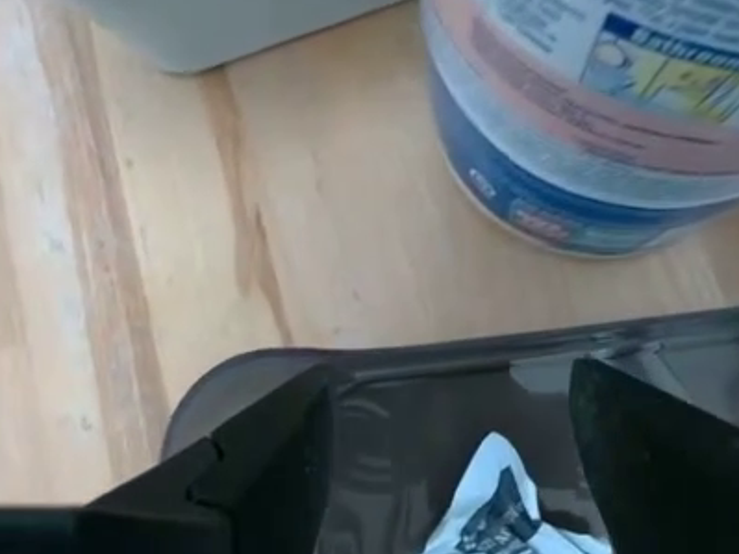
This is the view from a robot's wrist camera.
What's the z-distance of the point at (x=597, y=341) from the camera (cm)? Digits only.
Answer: 18.6
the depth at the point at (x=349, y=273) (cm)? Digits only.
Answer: 20.4
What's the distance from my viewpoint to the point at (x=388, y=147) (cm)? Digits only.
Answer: 20.8
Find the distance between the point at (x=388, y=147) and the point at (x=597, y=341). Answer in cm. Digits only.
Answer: 9.5
